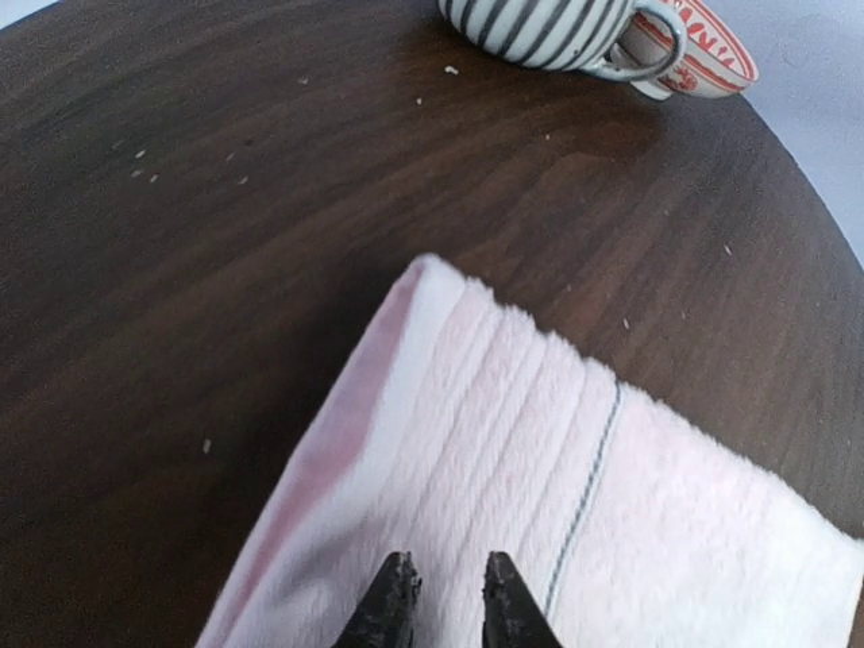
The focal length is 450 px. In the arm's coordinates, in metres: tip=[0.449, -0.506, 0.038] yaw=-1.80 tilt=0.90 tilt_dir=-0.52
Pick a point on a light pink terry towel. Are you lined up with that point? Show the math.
Light pink terry towel: at (466, 438)
Where the gripper would land, going straight down: (430, 568)
Gap right in the picture ≈ 0.008 m
Gap up in the picture ≈ 0.035 m
Picture right, in the arm's axes = (cos(yaw), sin(yaw)) = (cos(-1.80), sin(-1.80)) = (-0.227, -0.974)
Picture up, in the arm's axes = (-sin(yaw), cos(yaw)) = (0.974, -0.227)
Move = gap right × picture right + gap up × picture up = 0.008 × (-0.227, -0.974) + 0.035 × (0.974, -0.227) = (0.032, -0.016) m
New position = tip + move = (0.449, -0.506) + (0.032, -0.016) = (0.481, -0.522) m
Distance to move = √(0.032² + (-0.016)²) = 0.036 m
Lined up (within 0.02 m)? 0.036 ≥ 0.02, so no
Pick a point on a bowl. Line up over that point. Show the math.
Bowl: at (716, 68)
Where the gripper would land, going straight down: (430, 568)
Gap right in the picture ≈ 0.133 m
Gap up in the picture ≈ 0.216 m
Picture right, in the arm's axes = (cos(yaw), sin(yaw)) = (cos(-1.80), sin(-1.80)) = (-0.227, -0.974)
Picture up, in the arm's axes = (-sin(yaw), cos(yaw)) = (0.974, -0.227)
Move = gap right × picture right + gap up × picture up = 0.133 × (-0.227, -0.974) + 0.216 × (0.974, -0.227) = (0.180, -0.179) m
New position = tip + move = (0.449, -0.506) + (0.180, -0.179) = (0.629, -0.685) m
Distance to move = √(0.180² + (-0.179)²) = 0.254 m
Lined up before moving (within 0.02 m)? 0.254 ≥ 0.02, so no
